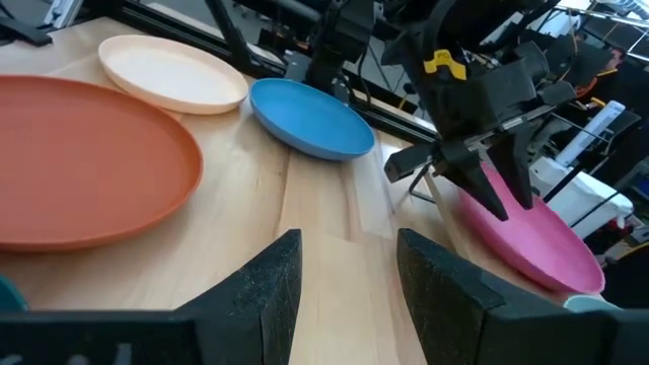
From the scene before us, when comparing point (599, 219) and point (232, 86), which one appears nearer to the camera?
point (232, 86)

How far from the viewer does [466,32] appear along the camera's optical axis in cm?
28.7

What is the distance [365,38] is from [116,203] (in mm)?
443

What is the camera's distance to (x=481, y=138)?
301 mm

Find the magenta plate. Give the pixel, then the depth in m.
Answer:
[536,238], 0.433 m

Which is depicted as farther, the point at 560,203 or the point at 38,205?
the point at 560,203

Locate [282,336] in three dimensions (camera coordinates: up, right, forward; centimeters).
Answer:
(-3.6, -1.0, 7.8)

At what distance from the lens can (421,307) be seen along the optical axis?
87mm

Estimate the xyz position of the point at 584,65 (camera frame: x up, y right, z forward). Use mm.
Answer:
(1244, 2725, 3411)

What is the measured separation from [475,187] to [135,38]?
1.605ft

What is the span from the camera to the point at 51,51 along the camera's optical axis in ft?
1.28

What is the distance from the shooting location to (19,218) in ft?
0.69

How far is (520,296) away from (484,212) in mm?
331

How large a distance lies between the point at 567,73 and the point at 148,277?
174.22 inches

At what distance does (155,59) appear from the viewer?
1.571 ft

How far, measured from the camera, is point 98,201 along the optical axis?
0.814 feet

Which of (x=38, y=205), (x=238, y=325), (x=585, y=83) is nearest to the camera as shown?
(x=238, y=325)

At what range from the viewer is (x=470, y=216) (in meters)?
0.37

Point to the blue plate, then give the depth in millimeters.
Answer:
[308, 116], 525 millimeters
